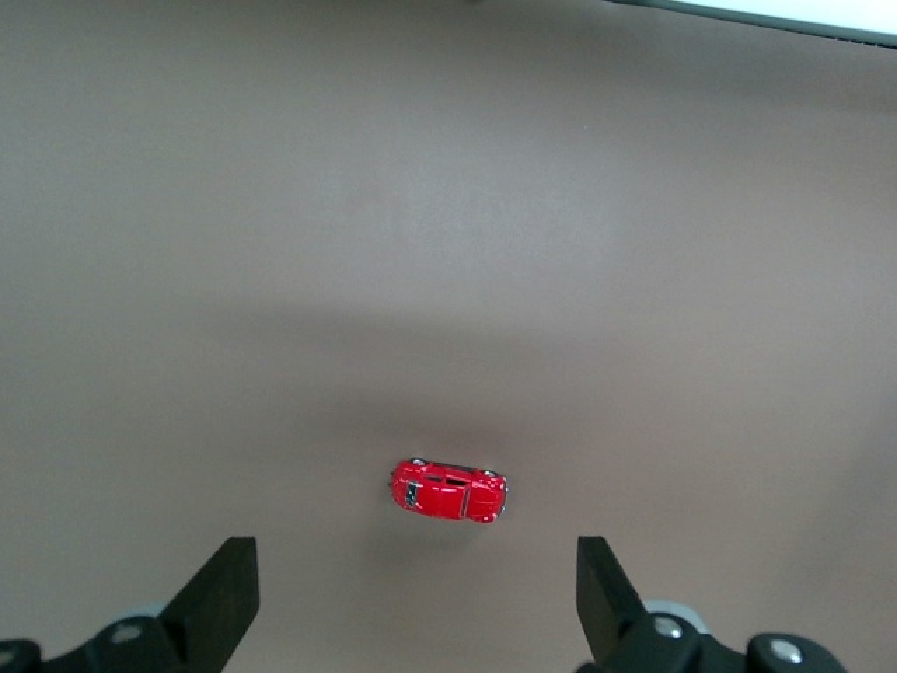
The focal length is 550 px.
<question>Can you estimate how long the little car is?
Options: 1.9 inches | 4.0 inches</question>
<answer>4.0 inches</answer>
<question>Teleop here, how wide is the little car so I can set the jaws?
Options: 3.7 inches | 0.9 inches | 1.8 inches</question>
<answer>1.8 inches</answer>
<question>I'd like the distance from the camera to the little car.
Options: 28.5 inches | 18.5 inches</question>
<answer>18.5 inches</answer>
